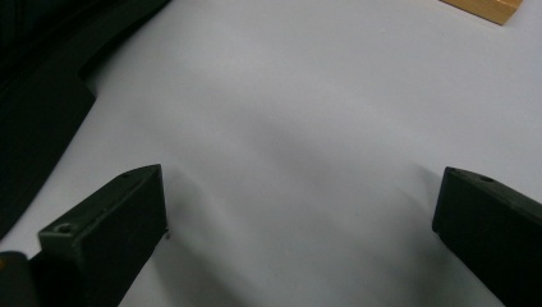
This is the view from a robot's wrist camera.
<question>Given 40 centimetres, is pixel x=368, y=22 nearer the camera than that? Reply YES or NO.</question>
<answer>YES</answer>
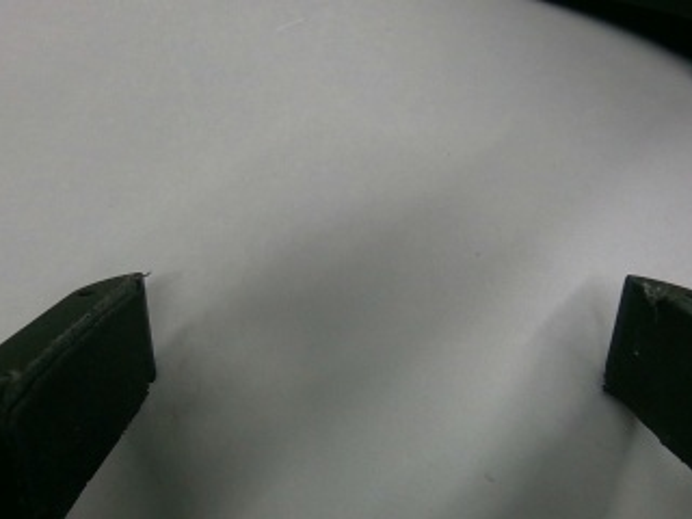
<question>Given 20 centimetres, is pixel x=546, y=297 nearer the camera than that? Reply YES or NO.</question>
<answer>YES</answer>
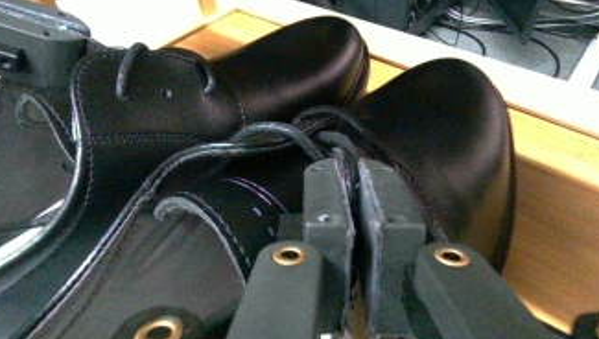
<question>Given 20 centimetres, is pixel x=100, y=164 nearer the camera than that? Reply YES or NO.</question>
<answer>YES</answer>
